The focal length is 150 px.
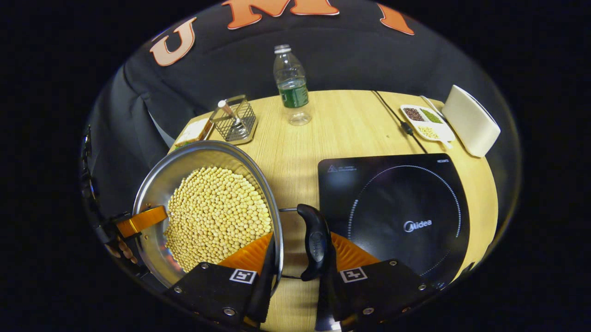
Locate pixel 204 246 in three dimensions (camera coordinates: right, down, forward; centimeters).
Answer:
(-12.6, 12.0, 14.5)

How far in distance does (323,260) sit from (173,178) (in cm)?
25.0

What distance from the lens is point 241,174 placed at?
0.622 feet

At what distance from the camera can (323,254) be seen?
0.096 m

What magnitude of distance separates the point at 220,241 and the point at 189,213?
75 millimetres

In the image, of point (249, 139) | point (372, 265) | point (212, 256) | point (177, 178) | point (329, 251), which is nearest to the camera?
point (372, 265)

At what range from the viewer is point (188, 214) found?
0.172 meters

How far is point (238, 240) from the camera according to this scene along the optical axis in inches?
5.88

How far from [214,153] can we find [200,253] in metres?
0.163

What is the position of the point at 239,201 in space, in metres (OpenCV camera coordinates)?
(-0.074, 0.047, 0.179)

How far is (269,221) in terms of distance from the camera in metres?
0.154

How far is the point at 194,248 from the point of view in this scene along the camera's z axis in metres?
0.143

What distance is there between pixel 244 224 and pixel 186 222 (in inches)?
4.23

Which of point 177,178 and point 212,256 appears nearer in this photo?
point 212,256

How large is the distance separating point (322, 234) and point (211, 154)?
0.176 m

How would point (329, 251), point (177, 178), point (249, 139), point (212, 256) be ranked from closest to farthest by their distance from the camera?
point (329, 251)
point (212, 256)
point (177, 178)
point (249, 139)

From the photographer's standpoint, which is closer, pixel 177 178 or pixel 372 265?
pixel 372 265

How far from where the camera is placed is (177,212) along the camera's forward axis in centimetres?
17.3

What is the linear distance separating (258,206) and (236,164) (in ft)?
0.222

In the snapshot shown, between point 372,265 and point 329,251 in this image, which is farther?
point 329,251

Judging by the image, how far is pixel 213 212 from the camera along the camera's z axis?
0.174 meters

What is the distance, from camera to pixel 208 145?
0.550 ft

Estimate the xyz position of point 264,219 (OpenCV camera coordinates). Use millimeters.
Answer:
(-36, 65, 157)
